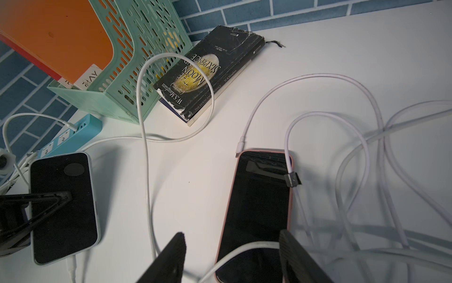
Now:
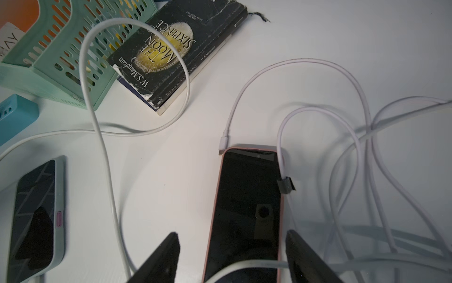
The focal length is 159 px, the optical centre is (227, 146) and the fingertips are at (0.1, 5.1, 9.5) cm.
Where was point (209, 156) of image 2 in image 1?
[227, 160]
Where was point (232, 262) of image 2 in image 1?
[241, 244]
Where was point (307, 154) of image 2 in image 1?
[318, 156]
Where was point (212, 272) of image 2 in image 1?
[224, 254]
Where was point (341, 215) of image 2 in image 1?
[352, 214]
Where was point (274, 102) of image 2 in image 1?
[287, 112]
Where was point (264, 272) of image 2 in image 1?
[269, 255]
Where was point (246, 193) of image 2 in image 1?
[257, 189]
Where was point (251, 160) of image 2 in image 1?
[263, 161]
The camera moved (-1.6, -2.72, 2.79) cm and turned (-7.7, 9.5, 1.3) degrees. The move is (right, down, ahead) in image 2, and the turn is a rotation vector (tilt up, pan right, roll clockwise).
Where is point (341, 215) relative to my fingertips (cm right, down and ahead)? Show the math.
Same point in image 1: (352, 214)
Lens distortion: small
With the camera's turn undone = (352, 214) rotated by (7.7, -9.5, -1.3) degrees = (311, 182)
Parallax in y = 182 - 215 = -33 px
Pixels from centre = 182 - 146 = 36 px
Depth = (focal length * move down - pixels from centre * move ahead) / parallax = (159 * (-2.72) - 36 * 2.79) / (-33) = (-432.48 - 100.44) / (-33) = -532.92 / (-33) = 16.1 cm
Right of the camera ≈ 11.5 cm
Down from the camera ≈ 6.5 cm
Offset = (right, down, depth) - fingertips = (11.5, 6.5, 16.1) - (0.1, 5.1, 9.5) = (11.4, 1.4, 6.6) cm
If I closed now, would that point be between the fingertips? no
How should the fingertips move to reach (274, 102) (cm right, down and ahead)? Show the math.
Same point in image 1: (287, 112)
Lens distortion: small
With the camera's turn undone = (287, 112) rotated by (7.7, -9.5, -1.3) degrees = (259, 90)
Parallax in x = 259 - 274 = -15 px
Pixels from centre = 259 - 227 = 32 px
Depth = (focal length * move right - pixels from centre * move ahead) / parallax = (159 * (-1.6) - 32 * 2.79) / (-15) = (-254.4 - 89.28) / (-15) = -343.68 / (-15) = 22.9 cm
Right of the camera ≈ 6.7 cm
Down from the camera ≈ -5.9 cm
Offset = (right, down, depth) - fingertips = (6.7, -5.9, 22.9) - (0.1, 5.1, 9.5) = (6.6, -11.0, 13.4) cm
If I closed now, would that point be between the fingertips? no
